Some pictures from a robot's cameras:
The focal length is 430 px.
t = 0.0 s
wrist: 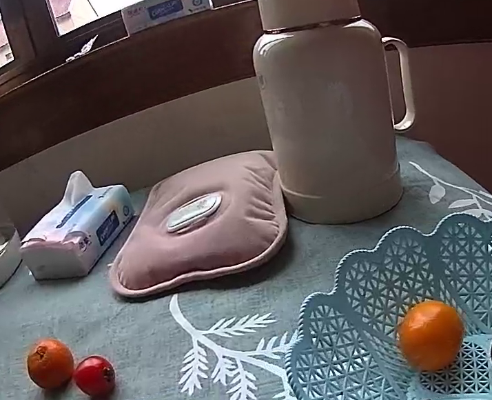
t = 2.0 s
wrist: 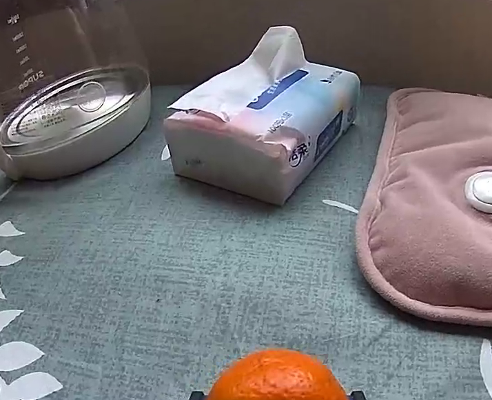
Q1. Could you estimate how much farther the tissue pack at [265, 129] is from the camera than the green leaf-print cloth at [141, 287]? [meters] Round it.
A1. around 0.03 meters

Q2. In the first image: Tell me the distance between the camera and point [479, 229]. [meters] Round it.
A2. around 0.25 meters

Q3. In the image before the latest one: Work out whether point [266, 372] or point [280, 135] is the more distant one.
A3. point [280, 135]

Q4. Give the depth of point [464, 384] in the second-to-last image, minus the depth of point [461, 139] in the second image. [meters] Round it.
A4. -0.05 meters

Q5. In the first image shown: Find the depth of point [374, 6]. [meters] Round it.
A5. around 0.57 meters

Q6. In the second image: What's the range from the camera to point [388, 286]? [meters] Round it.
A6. around 0.19 meters

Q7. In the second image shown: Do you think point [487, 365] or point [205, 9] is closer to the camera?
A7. point [487, 365]

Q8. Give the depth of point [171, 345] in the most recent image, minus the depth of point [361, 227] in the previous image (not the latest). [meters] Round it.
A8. -0.18 meters

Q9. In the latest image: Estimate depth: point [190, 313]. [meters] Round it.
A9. around 0.20 meters

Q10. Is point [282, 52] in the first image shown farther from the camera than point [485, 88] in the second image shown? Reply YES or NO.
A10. NO

